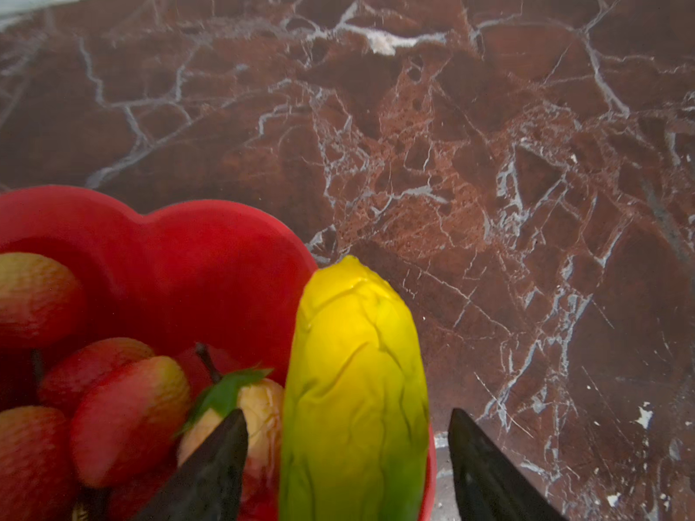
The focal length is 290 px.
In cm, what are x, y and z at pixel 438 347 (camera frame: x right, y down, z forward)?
(5.4, 4.8, 17.5)

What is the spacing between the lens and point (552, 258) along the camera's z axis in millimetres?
197

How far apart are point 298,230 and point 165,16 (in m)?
0.178

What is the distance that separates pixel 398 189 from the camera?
0.197 metres

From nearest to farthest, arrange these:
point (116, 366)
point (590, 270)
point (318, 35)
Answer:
point (116, 366) < point (590, 270) < point (318, 35)

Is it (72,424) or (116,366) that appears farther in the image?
(116,366)

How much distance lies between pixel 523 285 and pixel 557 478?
0.103m

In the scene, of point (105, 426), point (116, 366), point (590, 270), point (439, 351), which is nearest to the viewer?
point (105, 426)

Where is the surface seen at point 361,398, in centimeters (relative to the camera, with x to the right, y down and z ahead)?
(0.4, 3.3, 7.6)

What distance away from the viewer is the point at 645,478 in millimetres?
170

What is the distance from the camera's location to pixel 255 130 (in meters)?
0.195

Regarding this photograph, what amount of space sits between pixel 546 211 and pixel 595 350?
0.089 meters

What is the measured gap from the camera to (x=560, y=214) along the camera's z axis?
0.206 meters

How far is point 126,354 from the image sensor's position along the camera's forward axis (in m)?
0.130

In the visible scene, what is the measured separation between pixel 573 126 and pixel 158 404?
12.14 inches

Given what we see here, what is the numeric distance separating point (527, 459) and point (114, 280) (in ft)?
0.765

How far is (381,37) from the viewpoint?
0.740ft

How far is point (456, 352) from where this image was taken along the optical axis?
0.175 metres

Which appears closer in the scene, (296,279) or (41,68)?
(296,279)

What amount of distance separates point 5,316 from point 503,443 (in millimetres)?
236

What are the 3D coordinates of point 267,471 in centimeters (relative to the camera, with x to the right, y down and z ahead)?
(-3.0, 7.3, 10.9)

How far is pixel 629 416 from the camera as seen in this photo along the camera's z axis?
178 millimetres

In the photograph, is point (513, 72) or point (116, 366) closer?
point (116, 366)
